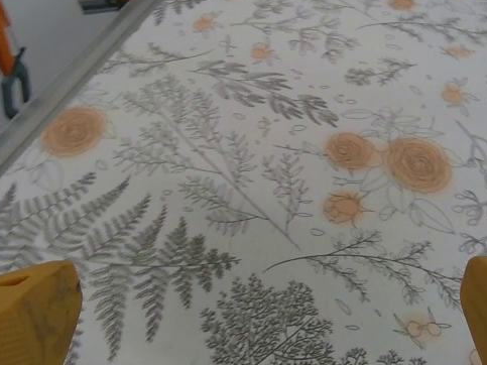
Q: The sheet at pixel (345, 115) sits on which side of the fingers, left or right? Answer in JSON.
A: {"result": "right"}
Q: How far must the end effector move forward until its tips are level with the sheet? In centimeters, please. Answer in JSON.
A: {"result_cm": 17}
